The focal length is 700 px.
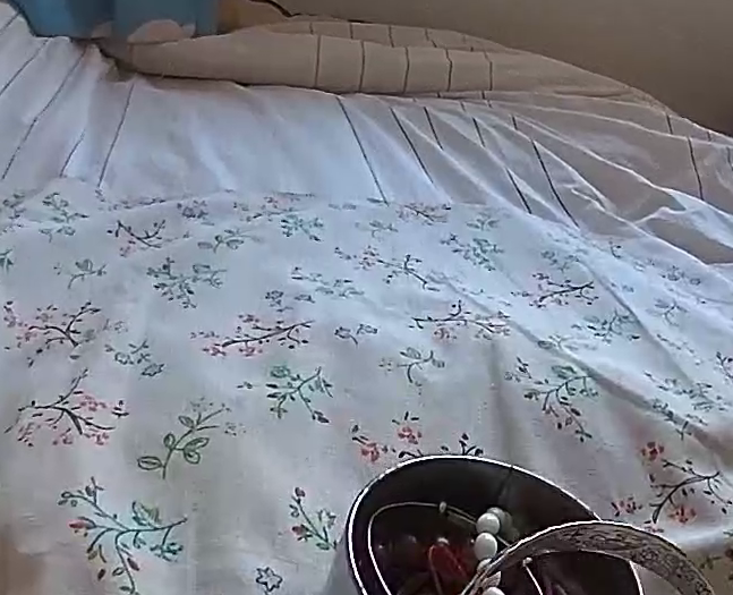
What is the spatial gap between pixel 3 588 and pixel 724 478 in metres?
0.308

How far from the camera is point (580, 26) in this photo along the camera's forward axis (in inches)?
40.94

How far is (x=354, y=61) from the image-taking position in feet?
2.776

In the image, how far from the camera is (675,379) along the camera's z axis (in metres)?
0.360

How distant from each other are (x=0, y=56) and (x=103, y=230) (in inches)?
14.42

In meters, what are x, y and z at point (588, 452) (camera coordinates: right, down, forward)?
(0.101, 0.069, 0.302)

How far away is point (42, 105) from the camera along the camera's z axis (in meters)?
0.631

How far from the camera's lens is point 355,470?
0.275 m

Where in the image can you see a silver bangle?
(672, 571)

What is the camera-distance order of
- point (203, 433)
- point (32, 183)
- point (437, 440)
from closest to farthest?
1. point (203, 433)
2. point (437, 440)
3. point (32, 183)

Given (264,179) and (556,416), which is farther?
(264,179)

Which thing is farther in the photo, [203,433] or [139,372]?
[139,372]

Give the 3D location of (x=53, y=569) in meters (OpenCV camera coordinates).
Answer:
(-0.101, 0.080, 0.194)

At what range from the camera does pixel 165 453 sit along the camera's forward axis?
258 millimetres

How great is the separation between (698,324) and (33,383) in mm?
403

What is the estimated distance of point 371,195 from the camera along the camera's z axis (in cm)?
58.8

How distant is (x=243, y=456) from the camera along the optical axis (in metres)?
0.260

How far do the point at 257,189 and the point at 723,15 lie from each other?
3.085 feet
